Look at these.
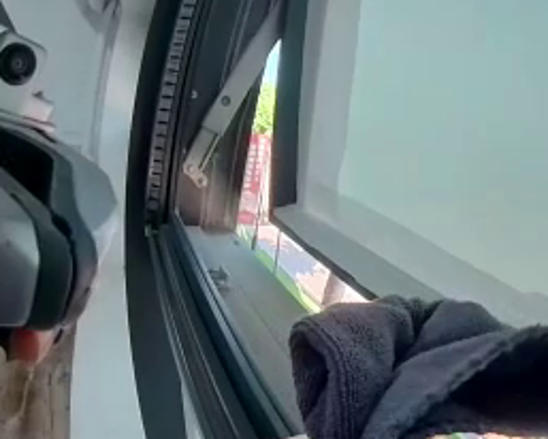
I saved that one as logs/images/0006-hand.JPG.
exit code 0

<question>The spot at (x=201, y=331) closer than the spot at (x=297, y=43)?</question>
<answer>yes</answer>
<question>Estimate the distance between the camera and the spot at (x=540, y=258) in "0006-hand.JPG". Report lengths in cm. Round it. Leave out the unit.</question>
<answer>16</answer>
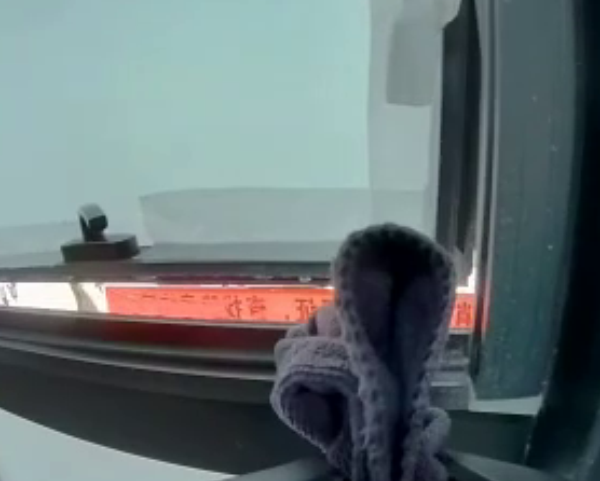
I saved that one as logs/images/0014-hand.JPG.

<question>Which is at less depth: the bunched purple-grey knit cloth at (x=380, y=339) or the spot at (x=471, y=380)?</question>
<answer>bunched purple-grey knit cloth at (x=380, y=339)</answer>
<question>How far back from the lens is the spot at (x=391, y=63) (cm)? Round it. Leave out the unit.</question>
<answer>21</answer>
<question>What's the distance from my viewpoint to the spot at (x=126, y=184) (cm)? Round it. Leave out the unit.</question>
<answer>39</answer>
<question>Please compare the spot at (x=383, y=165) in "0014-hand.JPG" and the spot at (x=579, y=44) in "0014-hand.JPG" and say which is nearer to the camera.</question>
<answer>spot at (x=579, y=44) in "0014-hand.JPG"</answer>
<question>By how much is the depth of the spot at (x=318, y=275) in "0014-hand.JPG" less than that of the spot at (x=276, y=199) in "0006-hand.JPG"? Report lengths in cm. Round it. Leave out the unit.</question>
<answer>15</answer>
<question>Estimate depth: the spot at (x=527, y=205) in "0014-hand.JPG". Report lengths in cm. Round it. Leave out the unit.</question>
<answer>10</answer>
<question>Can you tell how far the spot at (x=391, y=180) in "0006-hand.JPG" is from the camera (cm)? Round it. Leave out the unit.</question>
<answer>30</answer>
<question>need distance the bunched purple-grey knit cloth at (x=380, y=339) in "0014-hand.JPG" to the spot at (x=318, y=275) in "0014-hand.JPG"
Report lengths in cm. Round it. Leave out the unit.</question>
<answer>23</answer>
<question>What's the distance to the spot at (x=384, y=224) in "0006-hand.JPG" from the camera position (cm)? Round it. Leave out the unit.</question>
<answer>31</answer>
